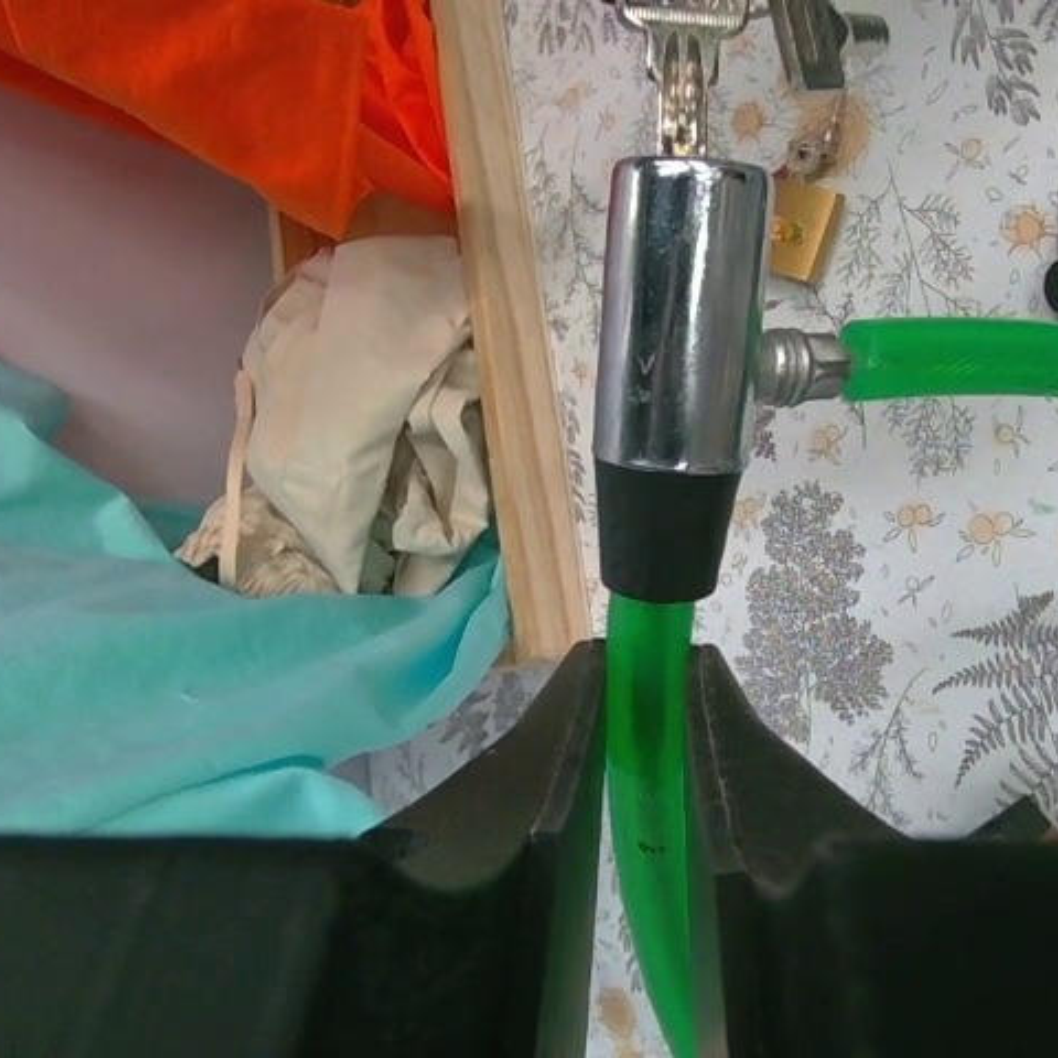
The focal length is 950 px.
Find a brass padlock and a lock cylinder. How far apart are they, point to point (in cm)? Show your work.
Brass padlock: pixel (801, 225), depth ≈ 46.9 cm
Lock cylinder: pixel (679, 309), depth ≈ 11.5 cm
Offset in the image plane ≈ 14.4 cm
Depth offset = 46.9 - 11.5 = 35.4 cm
Distance = sqrt(offset in the image plane^2 + depth offset^2) = sqrt(14.4^2 + 35.4^2) = 38.2 cm
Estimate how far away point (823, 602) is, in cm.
47.4
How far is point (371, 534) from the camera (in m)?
0.586
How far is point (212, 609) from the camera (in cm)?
46.9
